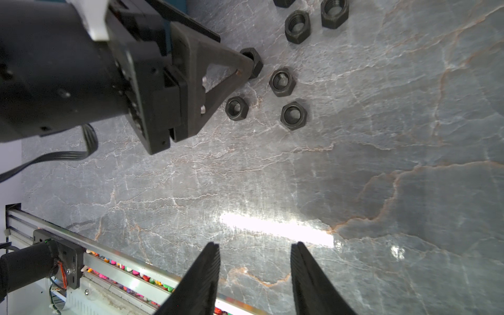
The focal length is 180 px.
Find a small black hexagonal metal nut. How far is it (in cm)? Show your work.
Position in the image: (294, 114)
Opposite edges: (284, 106), (303, 126)
Span in the image = sqrt((303 - 284)**2 + (126 - 106)**2) = 28 px
Physical span ~ 2.3 cm
Depth = focal length * physical span / span in the image = 180 * 2.3 / 28 = 14.8 cm
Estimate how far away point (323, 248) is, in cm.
15.1
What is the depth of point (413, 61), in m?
0.13
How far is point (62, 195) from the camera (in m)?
0.34
